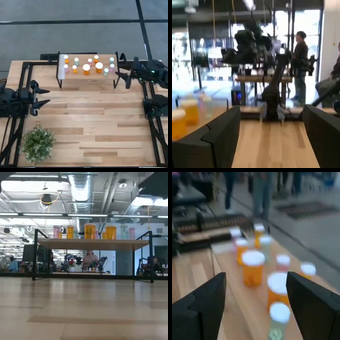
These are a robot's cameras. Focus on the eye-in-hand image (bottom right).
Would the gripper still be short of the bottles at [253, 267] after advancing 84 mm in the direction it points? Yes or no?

yes

